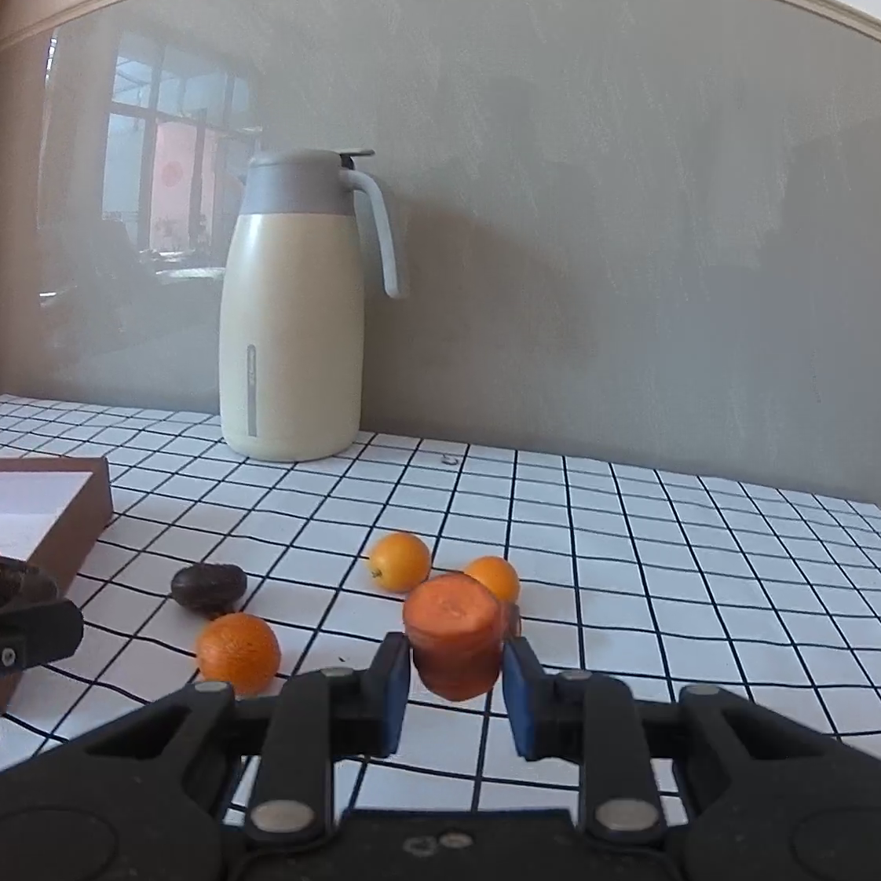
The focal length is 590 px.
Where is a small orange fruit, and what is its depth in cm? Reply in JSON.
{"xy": [503, 574], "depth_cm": 32.3}
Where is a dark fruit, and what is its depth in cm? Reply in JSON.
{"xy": [206, 588], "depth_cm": 28.8}
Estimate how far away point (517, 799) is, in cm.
21.5
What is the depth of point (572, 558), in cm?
39.7
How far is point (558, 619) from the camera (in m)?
0.332
